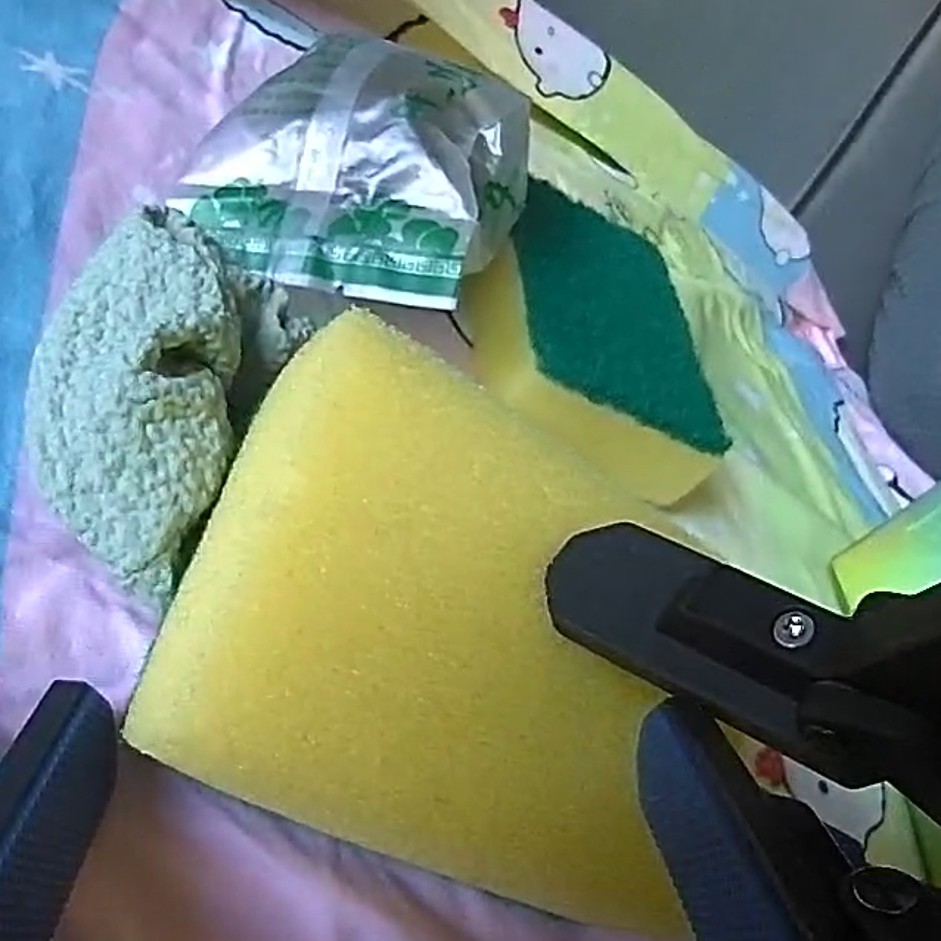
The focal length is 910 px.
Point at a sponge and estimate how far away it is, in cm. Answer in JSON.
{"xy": [362, 667], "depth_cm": 11.3}
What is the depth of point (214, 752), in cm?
10.6
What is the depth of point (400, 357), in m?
0.119
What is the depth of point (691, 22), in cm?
48.4
